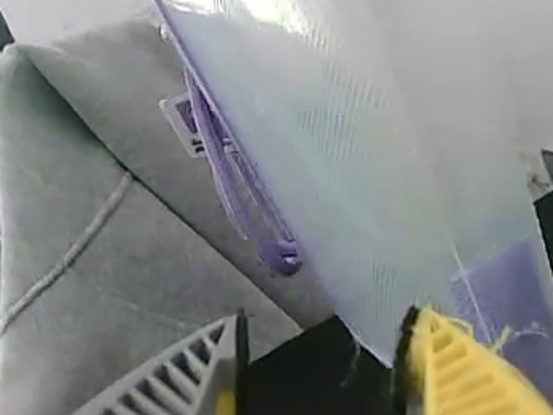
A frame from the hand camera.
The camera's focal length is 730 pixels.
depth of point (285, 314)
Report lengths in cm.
Close to 47.2 centimeters.
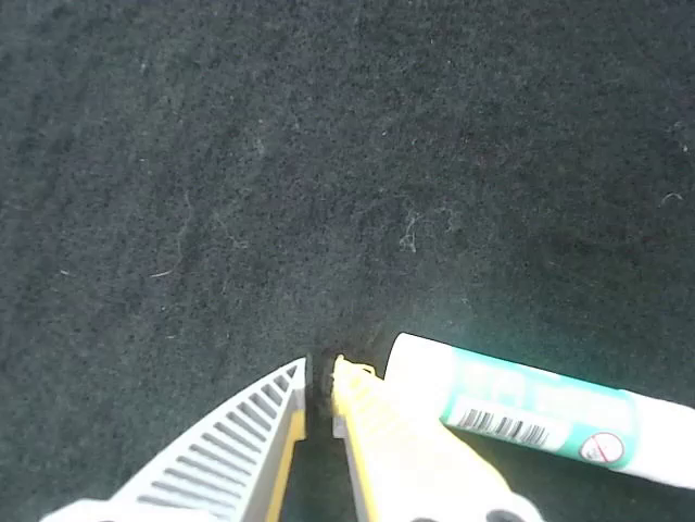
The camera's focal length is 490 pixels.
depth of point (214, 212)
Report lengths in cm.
Close to 14.2 centimeters.
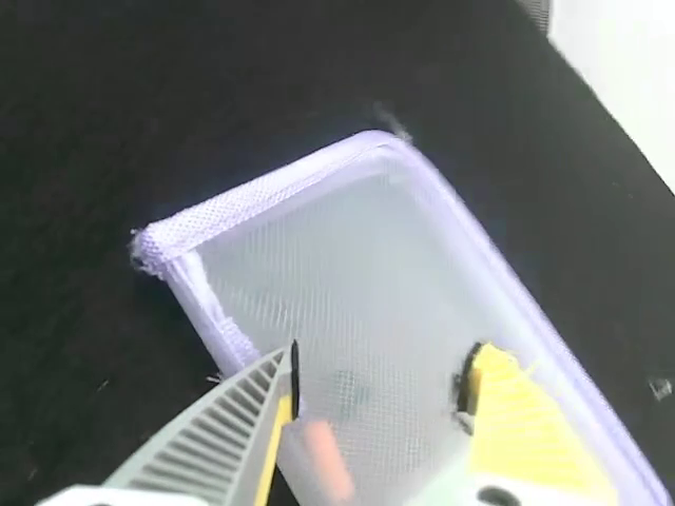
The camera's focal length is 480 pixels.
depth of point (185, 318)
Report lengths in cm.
Close to 14.8 centimeters.
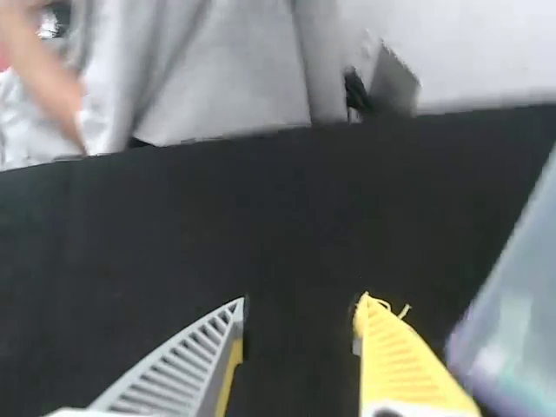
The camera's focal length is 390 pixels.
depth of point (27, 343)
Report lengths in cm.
Close to 26.7 centimeters.
